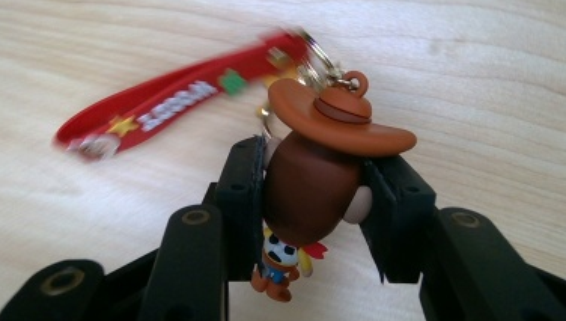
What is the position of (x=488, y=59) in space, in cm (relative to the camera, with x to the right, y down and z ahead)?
(9.1, -4.5, 14.4)

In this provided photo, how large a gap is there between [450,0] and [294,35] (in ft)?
0.233

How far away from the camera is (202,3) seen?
14.3cm

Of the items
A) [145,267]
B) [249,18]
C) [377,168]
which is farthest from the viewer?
[249,18]

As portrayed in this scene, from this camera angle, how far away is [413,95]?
145 millimetres

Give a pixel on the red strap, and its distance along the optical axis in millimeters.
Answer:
(167,104), 130 millimeters

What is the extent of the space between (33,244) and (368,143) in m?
0.158

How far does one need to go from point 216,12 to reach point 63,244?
0.126 metres

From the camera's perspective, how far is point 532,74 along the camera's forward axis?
0.144 metres

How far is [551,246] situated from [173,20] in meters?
0.199

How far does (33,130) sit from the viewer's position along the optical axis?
14.7 centimetres

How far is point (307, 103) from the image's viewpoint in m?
0.090

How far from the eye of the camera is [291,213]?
8.9cm

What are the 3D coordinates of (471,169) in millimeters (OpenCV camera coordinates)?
(85, 4, 147)

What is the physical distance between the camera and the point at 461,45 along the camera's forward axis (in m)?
0.143

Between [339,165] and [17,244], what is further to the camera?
[17,244]

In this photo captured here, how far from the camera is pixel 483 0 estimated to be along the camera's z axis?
0.466ft
